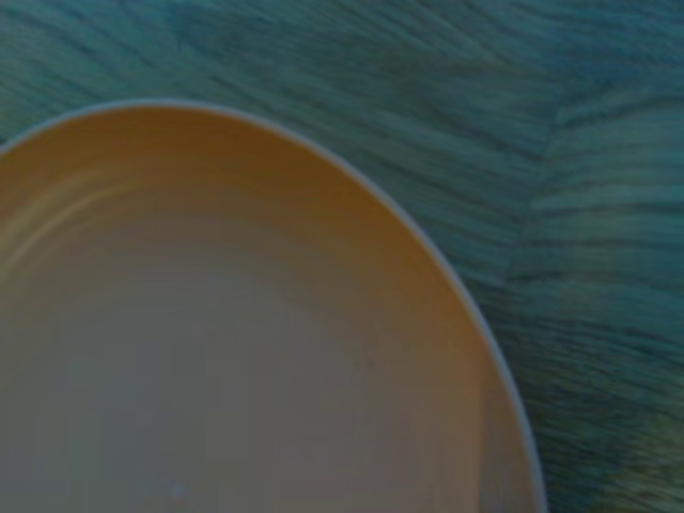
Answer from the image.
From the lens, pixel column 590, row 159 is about 5.7 inches away.
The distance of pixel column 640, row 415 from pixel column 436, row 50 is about 3.8 inches.
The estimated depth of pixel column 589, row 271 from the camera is 5.7 inches.
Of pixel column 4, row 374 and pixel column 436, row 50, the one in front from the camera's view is pixel column 436, row 50.
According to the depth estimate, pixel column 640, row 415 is 5.6 inches from the camera.
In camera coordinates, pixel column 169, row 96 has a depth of 7.1 inches.
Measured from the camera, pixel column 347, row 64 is 6.5 inches away.
